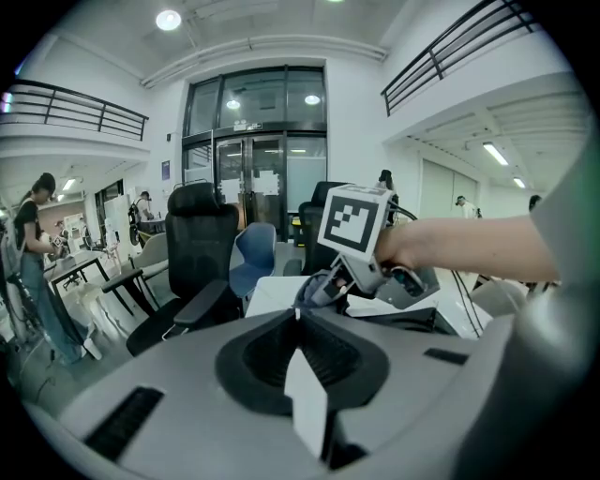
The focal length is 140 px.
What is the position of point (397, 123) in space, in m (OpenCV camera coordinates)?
(1.893, -2.223, 1.880)

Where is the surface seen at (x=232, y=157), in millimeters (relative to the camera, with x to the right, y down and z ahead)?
(-1476, -1853, 2744)

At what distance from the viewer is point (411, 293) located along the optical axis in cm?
13.4

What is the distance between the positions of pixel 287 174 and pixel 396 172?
2473 mm

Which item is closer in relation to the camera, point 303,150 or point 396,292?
point 396,292

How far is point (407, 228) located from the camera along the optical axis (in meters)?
0.14

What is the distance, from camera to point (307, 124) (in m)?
2.54

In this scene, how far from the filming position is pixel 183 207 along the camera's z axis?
65.1cm

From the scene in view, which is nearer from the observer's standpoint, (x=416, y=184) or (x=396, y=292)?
(x=396, y=292)

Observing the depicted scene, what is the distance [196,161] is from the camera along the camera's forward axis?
2748 mm

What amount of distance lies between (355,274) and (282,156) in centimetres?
323.5

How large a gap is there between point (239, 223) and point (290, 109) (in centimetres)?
287.4

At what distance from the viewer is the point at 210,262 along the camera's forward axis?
26.88 inches

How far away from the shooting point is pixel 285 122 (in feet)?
8.22

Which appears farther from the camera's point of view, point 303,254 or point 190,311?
point 303,254

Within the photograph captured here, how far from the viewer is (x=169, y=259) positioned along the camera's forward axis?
680 mm

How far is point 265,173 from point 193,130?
7.646 ft

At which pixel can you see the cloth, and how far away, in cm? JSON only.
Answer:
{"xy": [308, 290], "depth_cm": 24.7}
